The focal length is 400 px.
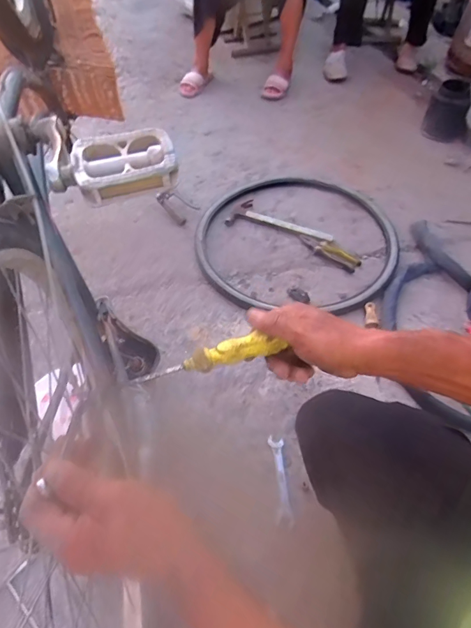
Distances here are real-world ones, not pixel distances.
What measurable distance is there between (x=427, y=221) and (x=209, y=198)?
2.306 feet

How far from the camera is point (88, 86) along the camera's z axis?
1009mm

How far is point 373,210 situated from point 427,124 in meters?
0.539

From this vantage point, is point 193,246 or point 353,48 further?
point 353,48

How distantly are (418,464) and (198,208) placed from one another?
994mm

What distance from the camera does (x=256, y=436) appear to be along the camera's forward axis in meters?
0.880

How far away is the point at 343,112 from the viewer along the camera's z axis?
5.775 feet

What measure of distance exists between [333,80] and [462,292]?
51.21 inches

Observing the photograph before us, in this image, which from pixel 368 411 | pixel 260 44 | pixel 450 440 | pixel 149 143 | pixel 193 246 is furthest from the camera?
pixel 260 44

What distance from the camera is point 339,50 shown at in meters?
1.894

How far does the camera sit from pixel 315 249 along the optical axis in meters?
1.196

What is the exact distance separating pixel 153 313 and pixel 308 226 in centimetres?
57.2

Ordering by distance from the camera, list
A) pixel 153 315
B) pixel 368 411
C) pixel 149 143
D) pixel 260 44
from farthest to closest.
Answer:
pixel 260 44 > pixel 153 315 > pixel 368 411 > pixel 149 143

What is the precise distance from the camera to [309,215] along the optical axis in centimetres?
130.6

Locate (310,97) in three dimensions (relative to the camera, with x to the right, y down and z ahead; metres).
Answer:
(0.326, -0.941, 1.751)

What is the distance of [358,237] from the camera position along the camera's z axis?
4.066 feet

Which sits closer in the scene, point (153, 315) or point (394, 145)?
point (153, 315)

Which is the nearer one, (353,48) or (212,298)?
(212,298)

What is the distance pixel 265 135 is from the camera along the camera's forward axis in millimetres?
1768

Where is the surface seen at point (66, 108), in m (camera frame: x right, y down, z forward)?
(-0.443, -0.538, 1.057)

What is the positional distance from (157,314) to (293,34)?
59.04 inches

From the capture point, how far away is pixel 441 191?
4.476ft

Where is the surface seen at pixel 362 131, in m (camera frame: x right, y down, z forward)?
(0.533, -0.766, 1.694)
